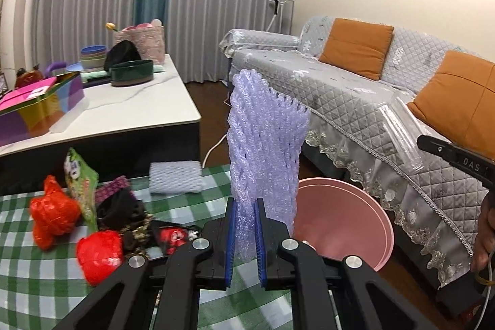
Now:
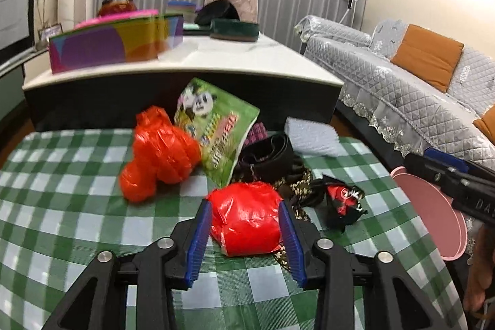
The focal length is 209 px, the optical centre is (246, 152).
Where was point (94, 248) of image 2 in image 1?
[26, 282]
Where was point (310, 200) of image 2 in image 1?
[152, 241]
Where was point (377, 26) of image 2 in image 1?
[305, 26]
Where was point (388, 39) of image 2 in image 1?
[316, 37]
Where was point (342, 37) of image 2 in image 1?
[268, 45]
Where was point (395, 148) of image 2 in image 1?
[321, 151]
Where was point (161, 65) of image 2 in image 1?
[50, 138]
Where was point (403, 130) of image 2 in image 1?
[325, 131]
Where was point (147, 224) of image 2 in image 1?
[52, 265]
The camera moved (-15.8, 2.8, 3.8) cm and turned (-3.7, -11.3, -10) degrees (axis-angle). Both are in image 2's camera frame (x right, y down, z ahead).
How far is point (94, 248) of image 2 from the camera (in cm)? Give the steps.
Same point in image 1: (26, 282)
Lens distortion: too large to triangulate
Depth by eye ≈ 14.3 cm
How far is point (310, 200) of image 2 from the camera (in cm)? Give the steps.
Same point in image 1: (152, 241)
Lens distortion: too large to triangulate
Depth by eye ≈ 21.6 cm
